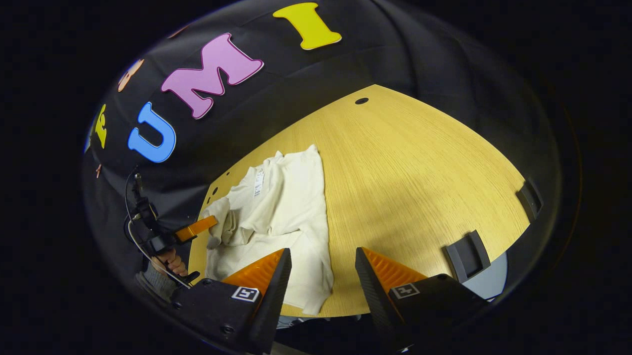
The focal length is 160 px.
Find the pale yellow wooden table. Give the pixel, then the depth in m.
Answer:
(421, 168), 0.245 m

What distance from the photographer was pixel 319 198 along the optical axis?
32.2 cm

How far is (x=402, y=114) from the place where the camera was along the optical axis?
1.201 ft

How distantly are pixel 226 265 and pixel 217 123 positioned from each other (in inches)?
24.04

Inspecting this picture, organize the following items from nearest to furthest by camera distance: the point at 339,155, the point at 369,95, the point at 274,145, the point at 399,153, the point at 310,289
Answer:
1. the point at 310,289
2. the point at 399,153
3. the point at 339,155
4. the point at 369,95
5. the point at 274,145

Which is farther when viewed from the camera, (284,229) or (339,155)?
(339,155)

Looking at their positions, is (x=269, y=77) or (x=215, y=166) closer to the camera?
(x=269, y=77)

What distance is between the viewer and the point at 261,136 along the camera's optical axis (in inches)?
27.86

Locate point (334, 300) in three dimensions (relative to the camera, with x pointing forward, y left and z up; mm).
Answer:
(174, -28, -213)

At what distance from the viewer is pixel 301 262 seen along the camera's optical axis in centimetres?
23.7

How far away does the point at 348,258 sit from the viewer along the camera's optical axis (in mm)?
217

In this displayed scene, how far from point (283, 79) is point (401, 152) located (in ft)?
1.71

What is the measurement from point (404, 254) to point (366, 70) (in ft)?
2.51

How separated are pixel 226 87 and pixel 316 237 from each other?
63.1 cm

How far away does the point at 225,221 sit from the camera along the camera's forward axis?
38.1 centimetres

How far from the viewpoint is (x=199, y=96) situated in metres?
0.41

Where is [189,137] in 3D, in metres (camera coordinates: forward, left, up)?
(0.537, 0.572, 0.213)

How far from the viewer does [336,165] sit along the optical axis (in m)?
0.38
